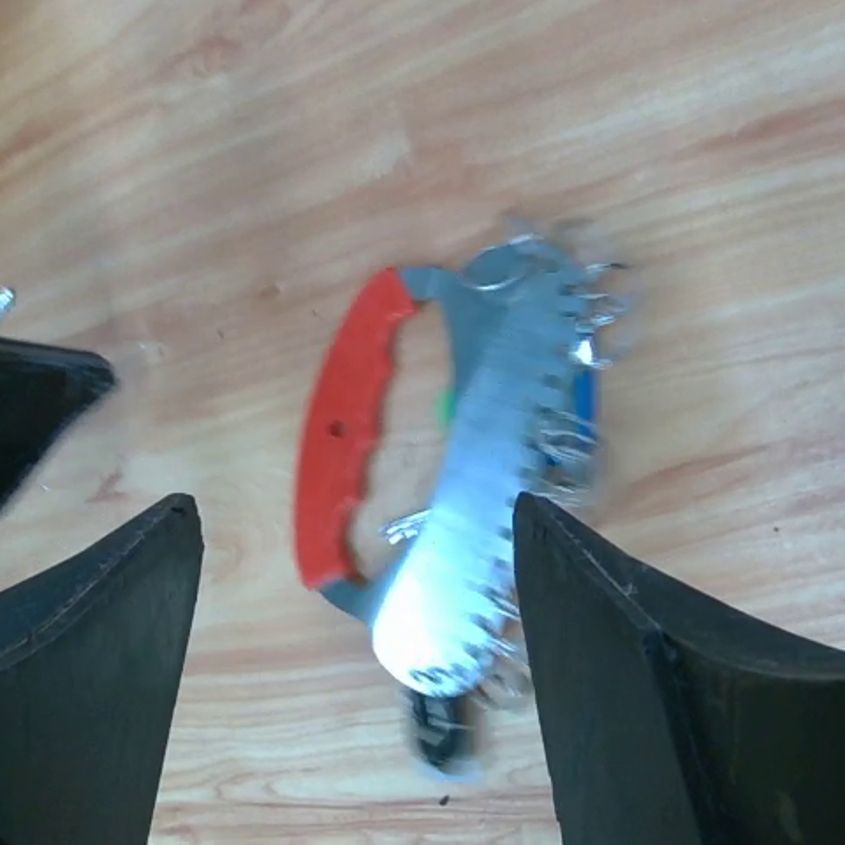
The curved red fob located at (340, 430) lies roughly 12.5 centimeters from the fingertips.
